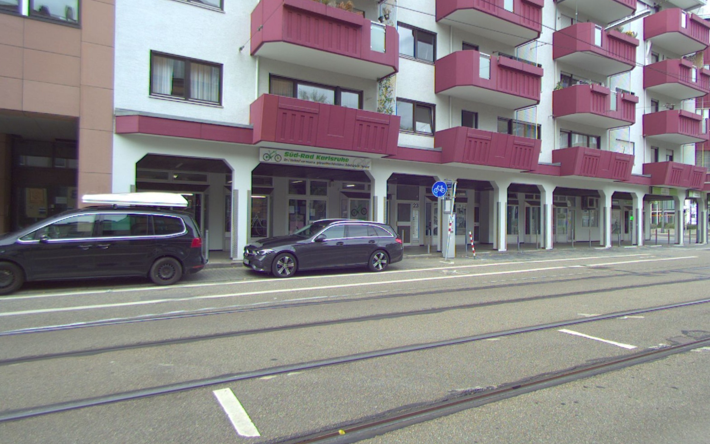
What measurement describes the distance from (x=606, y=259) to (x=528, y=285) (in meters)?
7.83

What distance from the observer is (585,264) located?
13.6m

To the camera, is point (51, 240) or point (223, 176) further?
point (223, 176)

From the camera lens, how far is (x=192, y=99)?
43.5 feet

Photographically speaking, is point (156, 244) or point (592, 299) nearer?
point (592, 299)

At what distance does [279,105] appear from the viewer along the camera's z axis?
13016 mm

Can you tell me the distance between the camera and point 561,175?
70.8 feet

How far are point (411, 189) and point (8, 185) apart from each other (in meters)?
15.8

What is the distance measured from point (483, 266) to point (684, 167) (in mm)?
20302

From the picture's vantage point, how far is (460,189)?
23.9 meters

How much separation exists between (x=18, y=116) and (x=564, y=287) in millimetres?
14134

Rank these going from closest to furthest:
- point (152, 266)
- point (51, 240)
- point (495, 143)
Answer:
point (51, 240), point (152, 266), point (495, 143)

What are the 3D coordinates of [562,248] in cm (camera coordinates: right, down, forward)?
(953, 119, 1988)

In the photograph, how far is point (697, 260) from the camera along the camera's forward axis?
1482cm

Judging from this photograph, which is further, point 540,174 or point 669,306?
point 540,174

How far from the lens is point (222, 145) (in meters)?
13.7

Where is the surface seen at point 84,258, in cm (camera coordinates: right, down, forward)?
(-569, 73, 990)

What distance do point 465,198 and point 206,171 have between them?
43.6 ft

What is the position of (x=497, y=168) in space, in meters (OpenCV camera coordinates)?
(6.31, -2.30, 19.33)

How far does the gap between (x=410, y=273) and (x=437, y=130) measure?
293 inches

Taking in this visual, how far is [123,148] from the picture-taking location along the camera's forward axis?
41.0 ft

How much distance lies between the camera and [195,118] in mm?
12870

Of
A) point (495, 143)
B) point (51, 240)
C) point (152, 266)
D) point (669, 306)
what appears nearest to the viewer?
point (669, 306)
